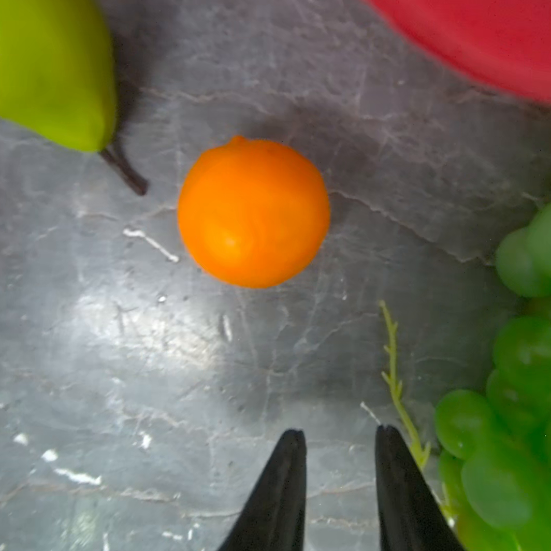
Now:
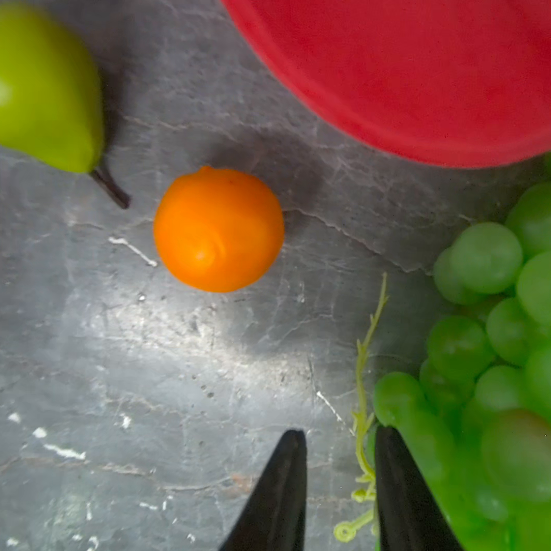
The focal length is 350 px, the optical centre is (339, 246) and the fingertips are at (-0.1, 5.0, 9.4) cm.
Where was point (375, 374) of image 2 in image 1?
[427, 382]
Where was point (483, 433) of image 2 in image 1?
out of view
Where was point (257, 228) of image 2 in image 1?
[302, 207]
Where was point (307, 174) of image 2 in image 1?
[349, 151]
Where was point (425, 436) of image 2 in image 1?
[504, 470]
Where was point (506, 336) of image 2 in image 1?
out of view
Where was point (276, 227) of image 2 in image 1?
[323, 207]
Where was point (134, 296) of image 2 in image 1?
[154, 297]
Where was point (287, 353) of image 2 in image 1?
[326, 359]
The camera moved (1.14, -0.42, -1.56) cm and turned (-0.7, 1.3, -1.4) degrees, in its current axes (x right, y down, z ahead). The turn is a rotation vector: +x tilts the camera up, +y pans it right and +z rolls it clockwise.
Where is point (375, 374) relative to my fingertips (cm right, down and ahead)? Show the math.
Match in image 1: (427, 382)
Lens distortion: small
With the camera's turn undone = (427, 382) rotated by (0.7, -1.3, 1.4) degrees = (415, 378)
Disparity in x = 415 - 375 = 40 px
Pixels from centre = 415 - 339 = 76 px
Depth = (focal length * move right - pixels from centre * move ahead) / disparity = (350 * 1.14 - 76 * (-1.56)) / 40 = (399 - (-118.56)) / 40 = 517.56 / 40 = 12.9 cm
Right of the camera: about 1.3 cm
Down from the camera: about 4.4 cm
Offset = (right, down, depth) - fingertips = (1.3, 4.4, 12.9) - (-0.1, 5.0, 9.4) = (1.4, -0.6, 3.5) cm
If I closed now, would that point be between the fingertips? no
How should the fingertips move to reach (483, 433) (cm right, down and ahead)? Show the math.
Match in image 1: out of view, so can't triangulate
Estimated depth: about 9.1 cm
Right of the camera: about 3.8 cm
Down from the camera: about 4.6 cm
Offset = (right, down, depth) - fingertips = (3.8, 4.6, 9.1) - (-0.1, 5.0, 9.4) = (3.9, -0.4, -0.3) cm
If I closed now, would that point be between the fingertips? maybe
